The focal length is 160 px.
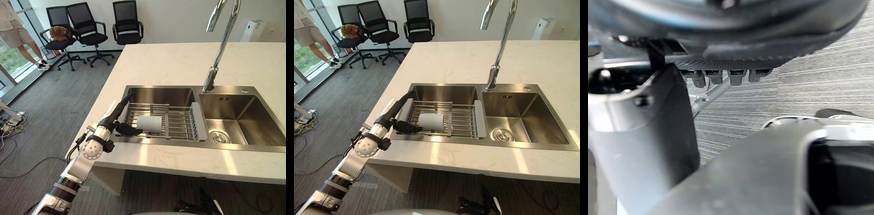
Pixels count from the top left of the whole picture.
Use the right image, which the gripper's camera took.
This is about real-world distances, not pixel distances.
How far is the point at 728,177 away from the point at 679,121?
0.031 meters

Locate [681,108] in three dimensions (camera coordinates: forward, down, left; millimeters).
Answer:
(61, 0, 20)

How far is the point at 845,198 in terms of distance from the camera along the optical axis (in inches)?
4.13

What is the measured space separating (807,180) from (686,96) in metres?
0.081

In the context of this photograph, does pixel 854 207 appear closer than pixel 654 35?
No

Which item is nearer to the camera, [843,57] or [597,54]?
[597,54]

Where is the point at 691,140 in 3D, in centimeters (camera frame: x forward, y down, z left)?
(6.7, 1.5, 1.7)

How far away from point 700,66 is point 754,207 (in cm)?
7.0

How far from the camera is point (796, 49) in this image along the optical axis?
0.223 feet

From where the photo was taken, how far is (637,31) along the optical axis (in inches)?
2.01

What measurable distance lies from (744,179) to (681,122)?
3.4cm

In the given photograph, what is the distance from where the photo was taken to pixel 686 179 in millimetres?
63

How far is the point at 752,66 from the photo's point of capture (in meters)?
0.090

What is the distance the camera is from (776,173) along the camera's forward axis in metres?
0.067

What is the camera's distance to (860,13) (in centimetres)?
6.6

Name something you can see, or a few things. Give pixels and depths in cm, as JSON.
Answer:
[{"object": "floor", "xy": [816, 90], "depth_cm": 56.5}]

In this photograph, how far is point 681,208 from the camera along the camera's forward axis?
0.054 metres

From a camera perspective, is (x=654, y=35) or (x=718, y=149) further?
(x=718, y=149)
